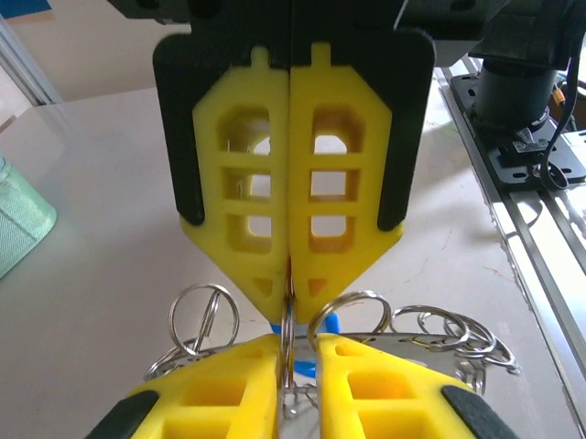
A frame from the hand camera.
Can you tell how far pixel (x=70, y=384) is from the camera, in centimetres? Format: JSON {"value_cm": 26}
What depth would a depth sensor at the camera report for pixel (x=564, y=369), in centimetres? Format: JSON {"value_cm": 21}
I need the actual distance from pixel (x=70, y=384) to pixel (x=564, y=369), not the on-screen one. Use centimetres. Format: JSON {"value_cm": 33}
